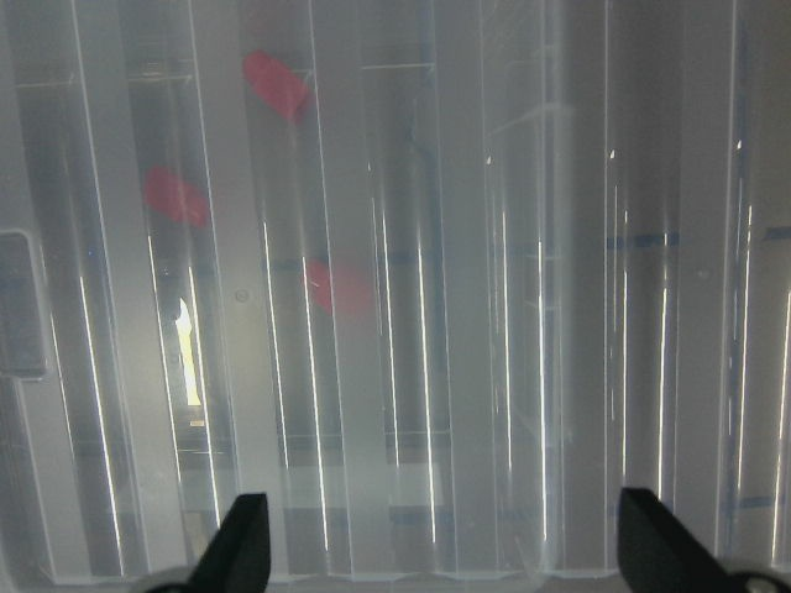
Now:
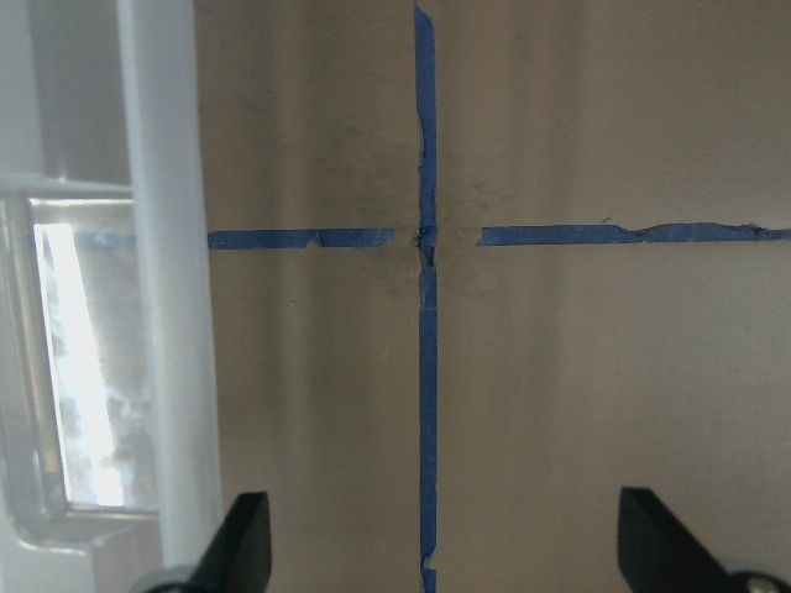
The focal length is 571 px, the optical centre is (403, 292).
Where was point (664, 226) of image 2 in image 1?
out of view
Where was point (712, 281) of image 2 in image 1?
out of view
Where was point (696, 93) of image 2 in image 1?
out of view
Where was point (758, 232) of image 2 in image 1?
out of view
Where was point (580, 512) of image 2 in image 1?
out of view
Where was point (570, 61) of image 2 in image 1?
out of view
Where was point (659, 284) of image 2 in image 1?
out of view
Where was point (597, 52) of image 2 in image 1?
out of view
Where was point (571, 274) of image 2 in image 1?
out of view
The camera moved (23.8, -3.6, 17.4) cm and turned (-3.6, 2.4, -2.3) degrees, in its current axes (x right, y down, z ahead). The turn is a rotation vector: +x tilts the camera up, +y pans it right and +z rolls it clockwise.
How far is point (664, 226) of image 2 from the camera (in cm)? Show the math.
In image 1: out of view, so can't triangulate
Depth by eye ≈ 30.6 cm
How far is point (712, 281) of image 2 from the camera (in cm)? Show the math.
In image 1: out of view, so can't triangulate
Depth by eye ≈ 31.2 cm
